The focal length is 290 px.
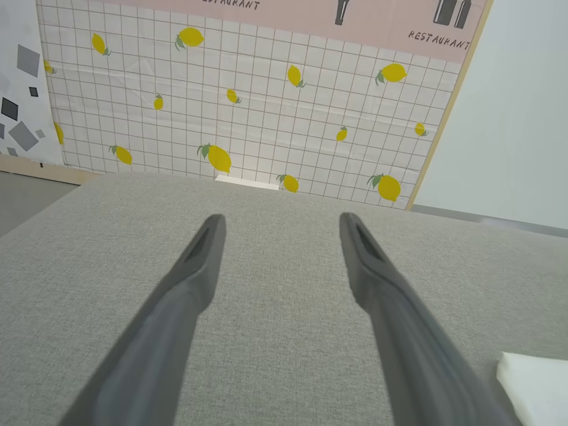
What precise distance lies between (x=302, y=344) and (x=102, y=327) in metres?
0.160

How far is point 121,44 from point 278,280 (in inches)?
34.89

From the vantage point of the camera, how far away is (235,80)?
83.8 cm

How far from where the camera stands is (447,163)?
1.095 m

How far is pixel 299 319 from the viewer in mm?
257

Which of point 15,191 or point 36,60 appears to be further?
point 15,191

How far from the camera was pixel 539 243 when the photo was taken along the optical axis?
46.8 cm

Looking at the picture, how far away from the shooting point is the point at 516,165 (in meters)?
1.093

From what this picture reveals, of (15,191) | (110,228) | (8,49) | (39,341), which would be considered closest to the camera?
(39,341)

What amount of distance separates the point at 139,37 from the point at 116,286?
0.819 m

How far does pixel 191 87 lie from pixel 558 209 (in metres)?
1.488

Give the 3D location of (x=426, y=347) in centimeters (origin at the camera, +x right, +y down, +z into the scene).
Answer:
(2.9, 2.7, 6.0)

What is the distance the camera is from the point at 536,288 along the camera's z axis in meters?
0.346

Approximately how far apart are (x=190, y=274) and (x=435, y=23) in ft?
3.131

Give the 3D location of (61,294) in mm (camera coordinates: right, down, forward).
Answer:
(-196, 73, 242)

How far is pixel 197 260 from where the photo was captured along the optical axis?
9.0 centimetres

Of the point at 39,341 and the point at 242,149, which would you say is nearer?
the point at 39,341

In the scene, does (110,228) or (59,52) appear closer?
(110,228)

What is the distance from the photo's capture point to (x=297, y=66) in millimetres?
814

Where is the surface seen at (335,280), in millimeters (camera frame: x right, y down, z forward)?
(53, 69, 300)

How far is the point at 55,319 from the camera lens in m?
0.222

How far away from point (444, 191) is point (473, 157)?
6.33 inches

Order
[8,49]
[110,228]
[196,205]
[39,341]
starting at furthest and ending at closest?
[8,49], [196,205], [110,228], [39,341]
